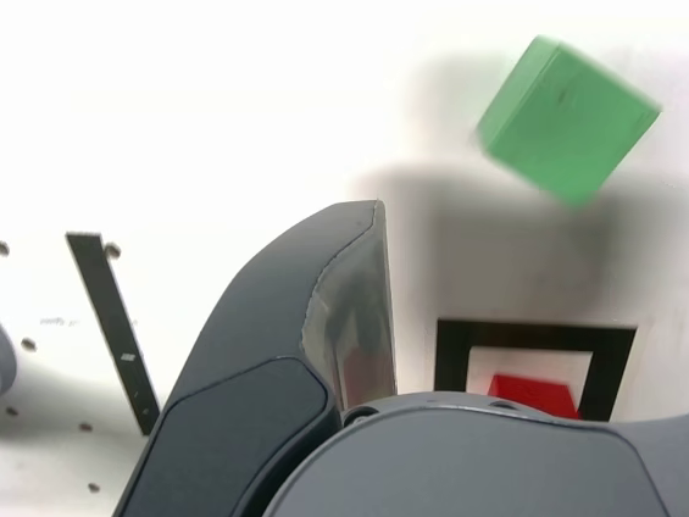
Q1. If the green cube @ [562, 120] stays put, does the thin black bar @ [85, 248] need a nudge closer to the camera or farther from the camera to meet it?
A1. closer

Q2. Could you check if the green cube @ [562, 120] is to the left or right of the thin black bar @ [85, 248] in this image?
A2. right

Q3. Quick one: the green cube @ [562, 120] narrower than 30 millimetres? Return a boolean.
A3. false

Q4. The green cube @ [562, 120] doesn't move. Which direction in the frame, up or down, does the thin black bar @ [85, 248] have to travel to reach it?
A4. up

